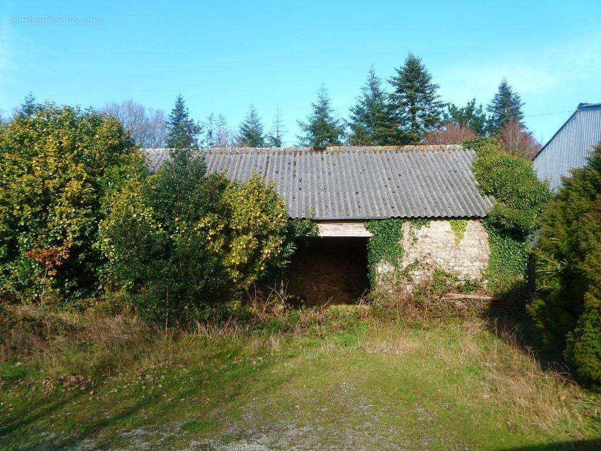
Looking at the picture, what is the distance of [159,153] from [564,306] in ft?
42.1

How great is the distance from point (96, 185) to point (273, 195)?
4097mm

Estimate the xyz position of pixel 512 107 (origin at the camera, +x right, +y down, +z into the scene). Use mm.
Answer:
(18965, -10601, 37906)

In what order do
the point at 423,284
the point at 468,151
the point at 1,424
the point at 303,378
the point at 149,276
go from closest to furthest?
1. the point at 1,424
2. the point at 303,378
3. the point at 149,276
4. the point at 423,284
5. the point at 468,151

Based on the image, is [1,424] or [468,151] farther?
[468,151]

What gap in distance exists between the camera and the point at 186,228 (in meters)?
7.97

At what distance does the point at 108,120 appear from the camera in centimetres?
1068

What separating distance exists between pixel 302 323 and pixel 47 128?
7358 millimetres

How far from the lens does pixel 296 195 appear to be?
39.7 feet

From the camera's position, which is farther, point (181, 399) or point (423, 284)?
point (423, 284)

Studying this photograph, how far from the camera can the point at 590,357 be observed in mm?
4543

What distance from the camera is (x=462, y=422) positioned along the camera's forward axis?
4.75 meters

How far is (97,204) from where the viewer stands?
9633mm

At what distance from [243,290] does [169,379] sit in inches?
128

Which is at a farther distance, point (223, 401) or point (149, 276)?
point (149, 276)

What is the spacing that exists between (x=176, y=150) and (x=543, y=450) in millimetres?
7511

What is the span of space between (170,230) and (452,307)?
691 cm

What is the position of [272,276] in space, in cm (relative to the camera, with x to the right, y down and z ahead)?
(-69, 125, 1041)

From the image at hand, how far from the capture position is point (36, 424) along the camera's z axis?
4.72 m

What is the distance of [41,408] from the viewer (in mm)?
5176

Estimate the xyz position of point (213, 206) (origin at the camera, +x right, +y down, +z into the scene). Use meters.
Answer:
(-1.71, -0.38, 8.36)

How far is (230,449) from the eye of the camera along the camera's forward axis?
4.16 m

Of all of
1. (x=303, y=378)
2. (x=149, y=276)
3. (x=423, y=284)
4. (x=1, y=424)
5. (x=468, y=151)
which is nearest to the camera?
(x=1, y=424)
